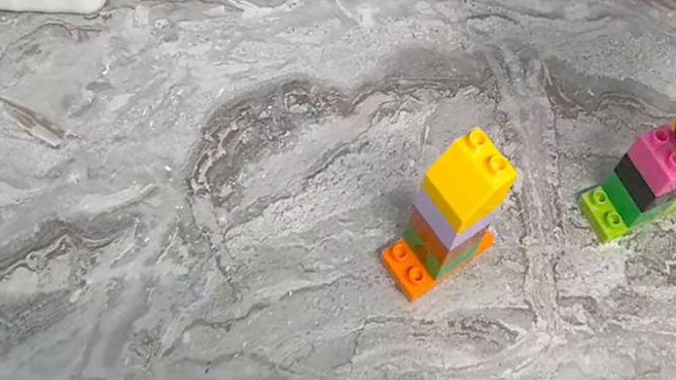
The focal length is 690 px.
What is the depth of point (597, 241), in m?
0.438
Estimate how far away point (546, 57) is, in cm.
51.0
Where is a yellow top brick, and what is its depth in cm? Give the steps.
Location: (468, 183)
Opposite edges: (435, 205), (502, 156)
Size in the image = sqrt((502 - 435)^2 + (205 - 156)^2) = 83 px
Actual size ≈ 4.0 cm
Distance from the camera = focal length * actual size / size in the image = 690 * 4.0 / 83 = 33.3 cm
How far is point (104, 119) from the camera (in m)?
0.425
